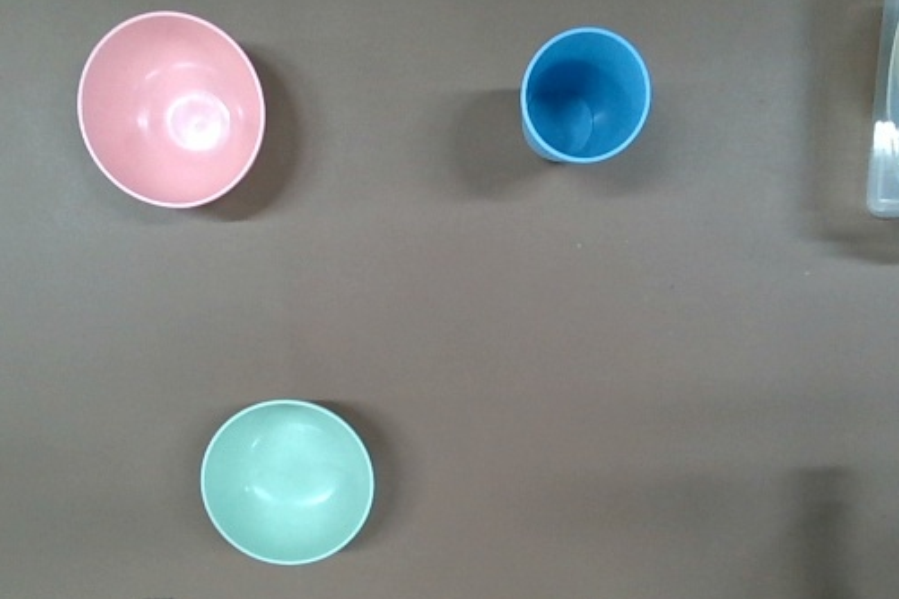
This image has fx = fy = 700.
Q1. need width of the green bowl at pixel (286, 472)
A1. roughly 13.6 centimeters

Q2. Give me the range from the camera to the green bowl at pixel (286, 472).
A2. roughly 59.1 centimeters

